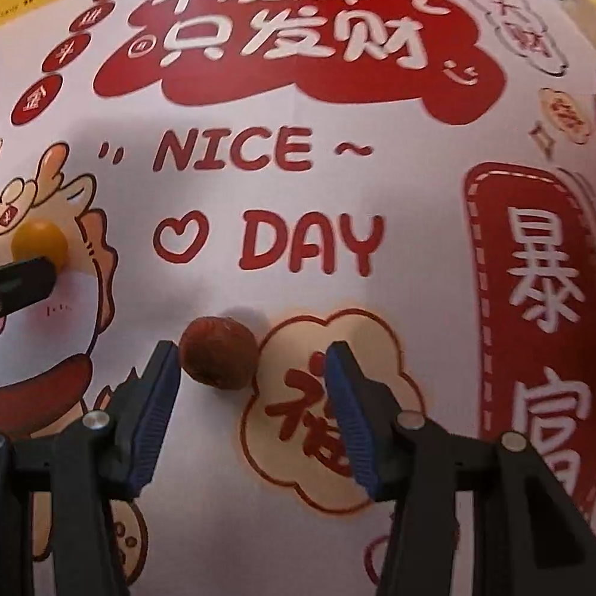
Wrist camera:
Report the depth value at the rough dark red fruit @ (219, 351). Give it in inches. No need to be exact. 5
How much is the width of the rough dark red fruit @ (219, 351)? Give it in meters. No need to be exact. 0.03
